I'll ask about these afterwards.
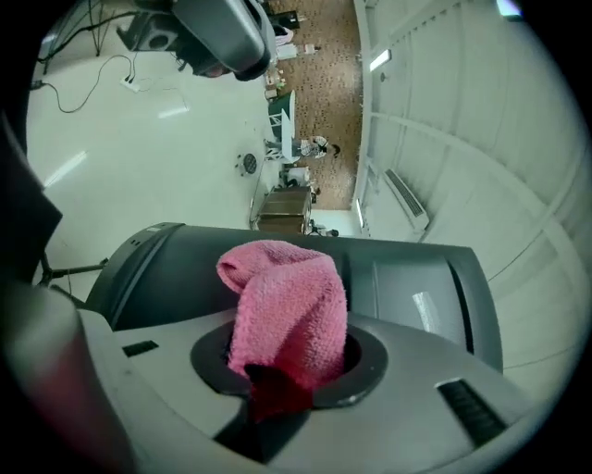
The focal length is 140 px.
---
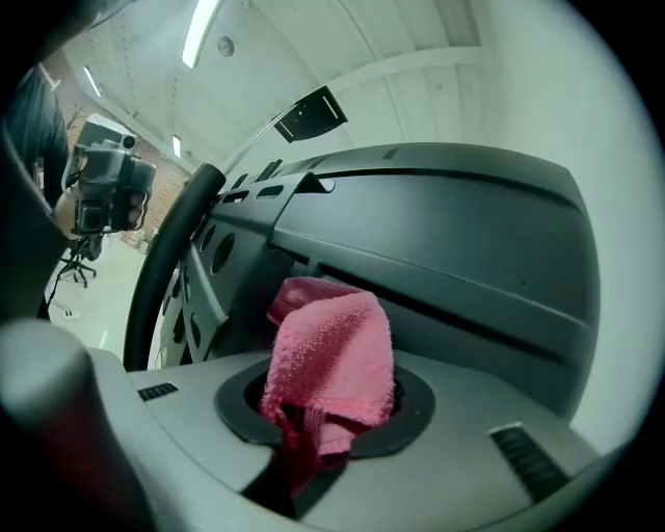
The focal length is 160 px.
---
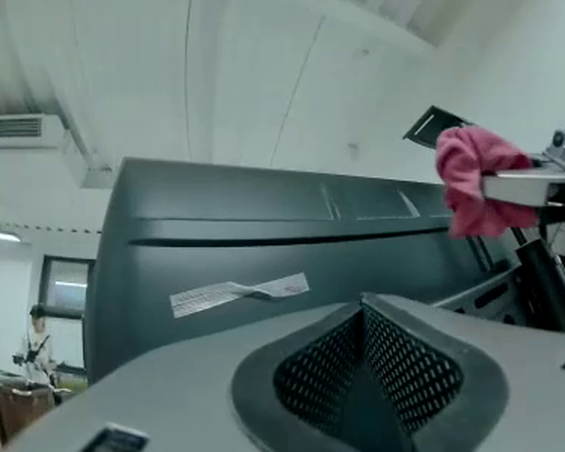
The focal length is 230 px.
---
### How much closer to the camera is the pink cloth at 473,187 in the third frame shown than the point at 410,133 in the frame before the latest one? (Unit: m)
0.91 meters

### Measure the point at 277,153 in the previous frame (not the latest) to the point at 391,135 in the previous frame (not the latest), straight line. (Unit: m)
roughly 1.67 meters

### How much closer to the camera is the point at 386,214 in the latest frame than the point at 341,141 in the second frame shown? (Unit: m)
1.15 meters

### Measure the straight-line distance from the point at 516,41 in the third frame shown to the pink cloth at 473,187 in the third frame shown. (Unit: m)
roughly 1.24 meters

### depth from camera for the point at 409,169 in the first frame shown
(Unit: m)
roughly 1.81 meters

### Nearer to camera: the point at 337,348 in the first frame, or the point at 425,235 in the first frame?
the point at 337,348 in the first frame

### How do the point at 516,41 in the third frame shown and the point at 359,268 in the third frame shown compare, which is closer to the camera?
the point at 359,268 in the third frame shown

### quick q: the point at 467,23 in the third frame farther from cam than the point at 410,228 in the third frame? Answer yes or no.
yes

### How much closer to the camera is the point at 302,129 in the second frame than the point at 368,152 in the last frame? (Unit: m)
1.29 meters

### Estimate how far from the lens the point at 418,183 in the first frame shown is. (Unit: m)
roughly 1.61 meters

